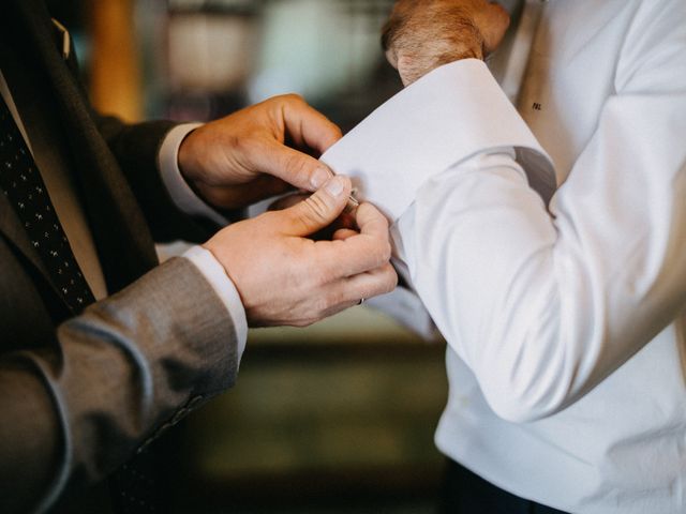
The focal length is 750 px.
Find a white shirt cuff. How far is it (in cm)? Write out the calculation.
Location: (435, 136)
Opposite edges: (324, 162), (519, 117)
Apparent size = √((519 - 324)² + (162 - 117)²) = 200 px
Actual size ≈ 14.5 cm
Depth = focal length × actual size / apparent size = 750 × 14.5 / 200 = 54.4 cm
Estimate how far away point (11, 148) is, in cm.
57.3
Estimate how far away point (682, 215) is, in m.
0.47
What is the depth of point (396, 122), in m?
0.56
